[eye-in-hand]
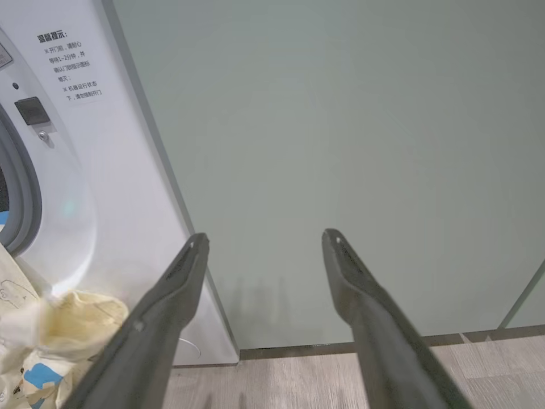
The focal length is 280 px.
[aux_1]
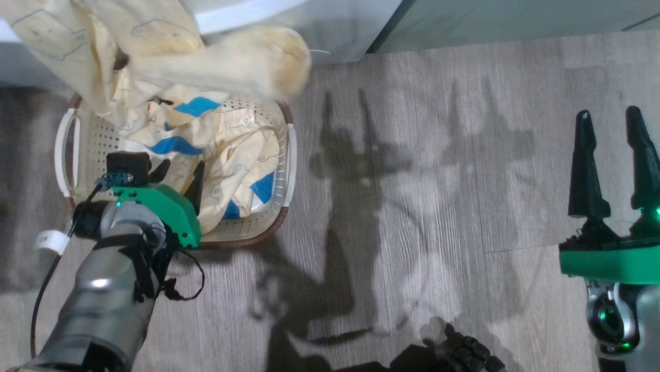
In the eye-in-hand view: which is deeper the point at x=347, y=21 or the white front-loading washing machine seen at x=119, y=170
The white front-loading washing machine seen at x=119, y=170.
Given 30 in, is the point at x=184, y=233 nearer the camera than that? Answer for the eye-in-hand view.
Yes.
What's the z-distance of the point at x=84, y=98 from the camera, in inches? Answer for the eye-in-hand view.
Roughly 8.1 in.
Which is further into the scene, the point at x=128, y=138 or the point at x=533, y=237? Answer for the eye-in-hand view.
The point at x=533, y=237.
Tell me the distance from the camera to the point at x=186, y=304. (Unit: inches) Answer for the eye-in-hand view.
Roughly 3.1 in.
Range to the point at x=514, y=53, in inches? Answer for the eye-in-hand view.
Roughly 7.8 in.
